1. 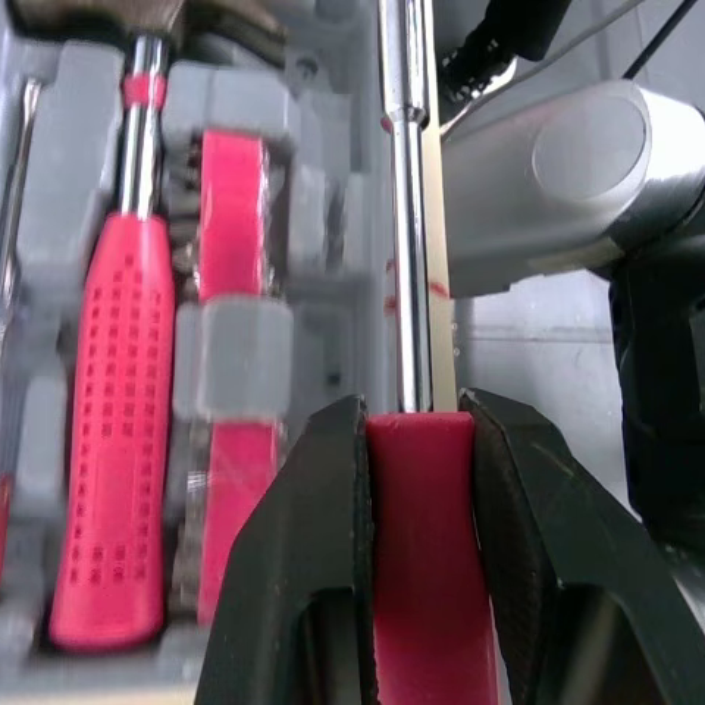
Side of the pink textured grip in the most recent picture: left.
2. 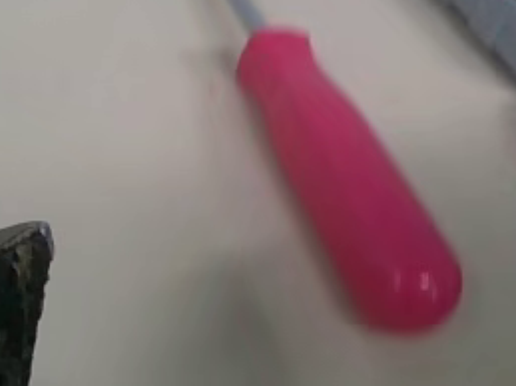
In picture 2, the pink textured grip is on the right.
